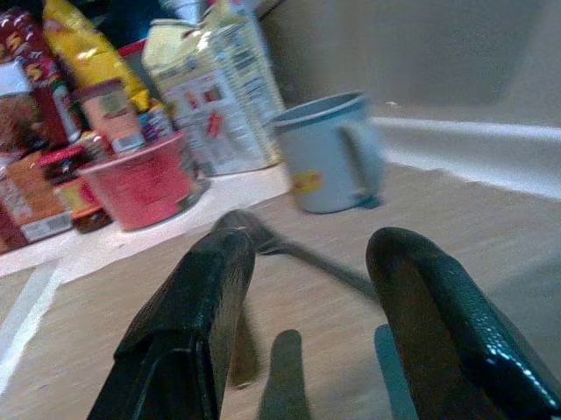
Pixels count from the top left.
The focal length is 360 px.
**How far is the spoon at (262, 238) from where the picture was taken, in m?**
0.268 m

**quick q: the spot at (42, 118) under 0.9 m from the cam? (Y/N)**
Y

